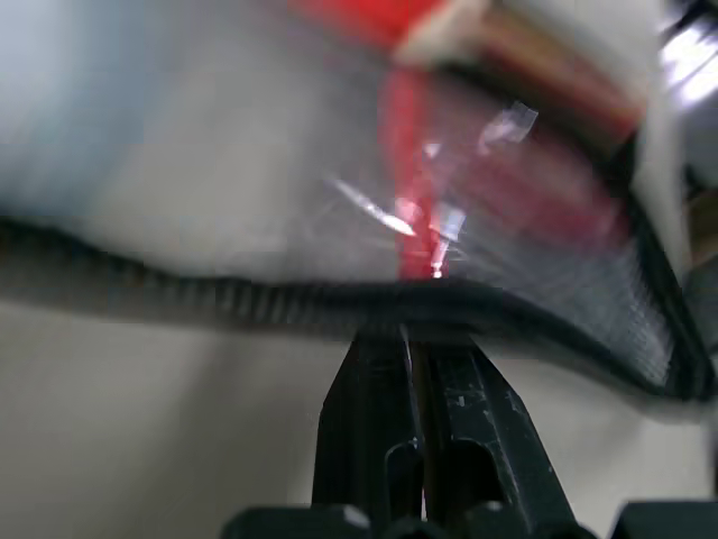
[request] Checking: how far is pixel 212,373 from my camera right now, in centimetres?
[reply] 10.9 centimetres
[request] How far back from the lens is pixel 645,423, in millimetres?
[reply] 149 millimetres
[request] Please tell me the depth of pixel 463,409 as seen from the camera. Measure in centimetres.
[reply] 6.4 centimetres
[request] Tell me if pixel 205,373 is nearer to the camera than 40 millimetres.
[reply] No
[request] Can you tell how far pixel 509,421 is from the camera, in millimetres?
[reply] 63 millimetres
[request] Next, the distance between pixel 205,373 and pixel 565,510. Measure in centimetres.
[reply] 8.4 centimetres
